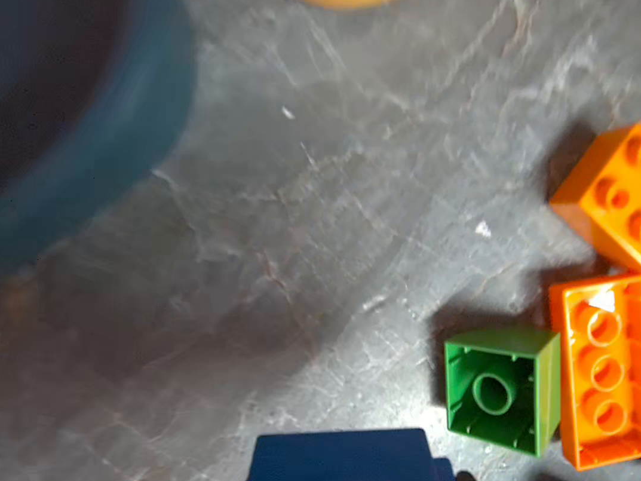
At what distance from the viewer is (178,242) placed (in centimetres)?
14.5

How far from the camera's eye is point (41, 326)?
5.75 inches

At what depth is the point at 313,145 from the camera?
144mm

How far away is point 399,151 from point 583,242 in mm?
79

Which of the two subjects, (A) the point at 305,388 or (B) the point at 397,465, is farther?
(A) the point at 305,388

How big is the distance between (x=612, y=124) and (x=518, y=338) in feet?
0.28

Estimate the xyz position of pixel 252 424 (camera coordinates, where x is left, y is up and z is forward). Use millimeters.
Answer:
(24, -64, 148)

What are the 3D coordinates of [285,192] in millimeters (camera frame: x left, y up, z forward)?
(12, 15, 144)

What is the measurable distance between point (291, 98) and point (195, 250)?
5.9 centimetres

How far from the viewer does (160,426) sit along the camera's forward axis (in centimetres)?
14.8

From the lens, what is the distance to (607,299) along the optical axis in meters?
0.14

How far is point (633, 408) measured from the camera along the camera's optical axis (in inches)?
5.62

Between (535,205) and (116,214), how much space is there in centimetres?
14.9

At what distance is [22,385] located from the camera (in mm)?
147

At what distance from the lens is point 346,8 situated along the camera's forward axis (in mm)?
142

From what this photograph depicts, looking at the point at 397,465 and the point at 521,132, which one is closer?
the point at 397,465

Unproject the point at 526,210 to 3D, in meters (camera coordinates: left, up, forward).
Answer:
(-0.078, 0.011, 0.146)

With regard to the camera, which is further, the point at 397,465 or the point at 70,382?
the point at 70,382

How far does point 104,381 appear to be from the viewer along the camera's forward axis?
147 millimetres

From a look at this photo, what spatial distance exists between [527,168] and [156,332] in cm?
14.5
